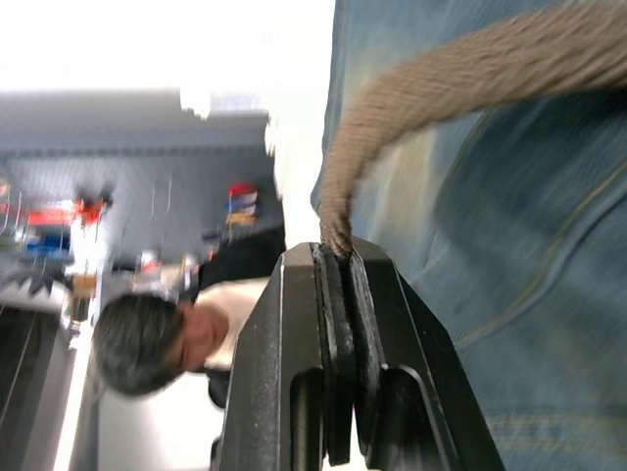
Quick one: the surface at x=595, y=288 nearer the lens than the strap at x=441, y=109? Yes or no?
No.
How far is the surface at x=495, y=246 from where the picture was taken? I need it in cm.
11.5
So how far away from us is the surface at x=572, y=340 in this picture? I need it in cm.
9.6
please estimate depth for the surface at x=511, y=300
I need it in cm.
11.3
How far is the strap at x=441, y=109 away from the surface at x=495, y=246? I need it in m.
0.064
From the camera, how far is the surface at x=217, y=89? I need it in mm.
597
